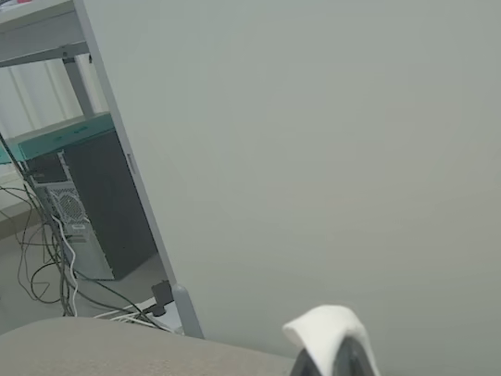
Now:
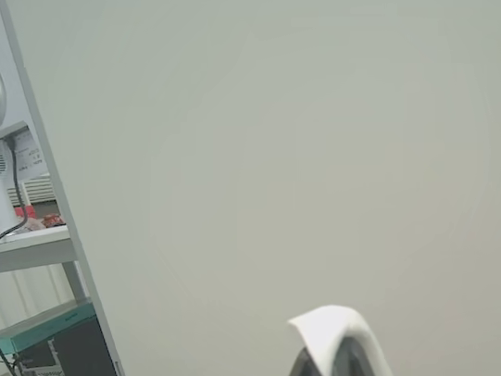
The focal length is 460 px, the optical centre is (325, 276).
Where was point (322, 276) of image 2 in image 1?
[368, 43]
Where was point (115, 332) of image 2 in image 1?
[127, 124]
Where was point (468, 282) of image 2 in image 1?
out of view
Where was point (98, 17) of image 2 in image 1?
out of view
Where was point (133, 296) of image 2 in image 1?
[146, 78]
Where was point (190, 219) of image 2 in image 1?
out of view
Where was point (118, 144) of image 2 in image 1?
out of view
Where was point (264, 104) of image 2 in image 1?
out of view
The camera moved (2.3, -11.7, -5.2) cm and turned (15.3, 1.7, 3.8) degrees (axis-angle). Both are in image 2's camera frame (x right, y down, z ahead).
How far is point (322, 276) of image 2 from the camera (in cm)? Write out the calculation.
In image 1: (368, 43)
Lens distortion: small
Without the rotation = (368, 43) rotated by (-15.3, -1.7, -3.8) degrees = (341, 180)
Parallax in y = 180 − 276 = -96 px
Pixels from centre = 180 − 276 = -96 px
Depth = (focal length × move down − pixels from centre × move ahead) ÷ parallax = (460 × (-11.7) − (-96) × (-5.2)) ÷ (-96) = (-5382 − 499.2) ÷ (-96) = -5881.2 ÷ (-96) = 61.3 cm
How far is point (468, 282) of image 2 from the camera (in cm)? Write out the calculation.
In image 1: out of view, so can't triangulate
Estimated depth ≈ 54.1 cm
